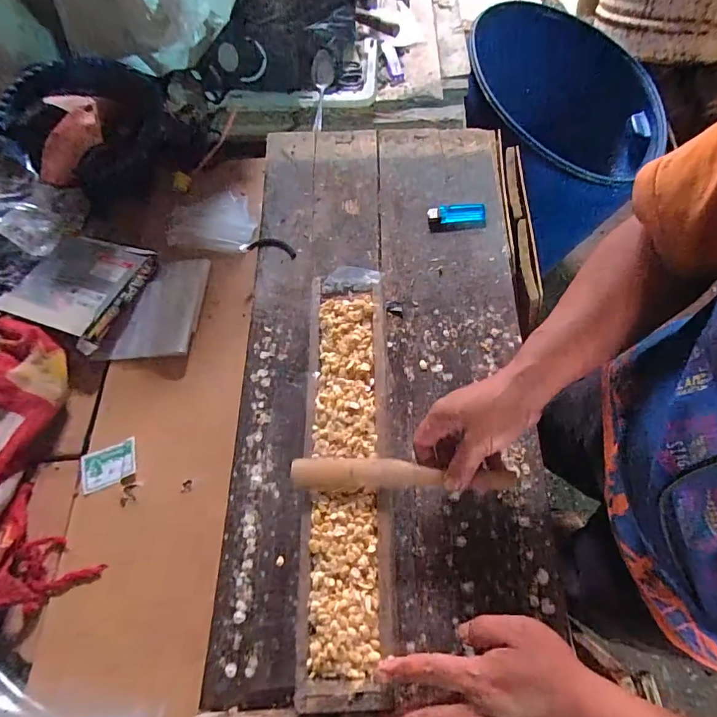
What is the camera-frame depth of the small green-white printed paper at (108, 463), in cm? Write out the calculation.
Edges: (79, 478), (136, 456)
Real span across the view ~ 7.2 cm
Apparent span = sqrt((136 - 79)**2 + (478 - 456)**2) = 61 px
Focal length ~ 440 px
Depth = focal length * real span / apparent span = 440 * 7.2 / 61 = 51.9 cm
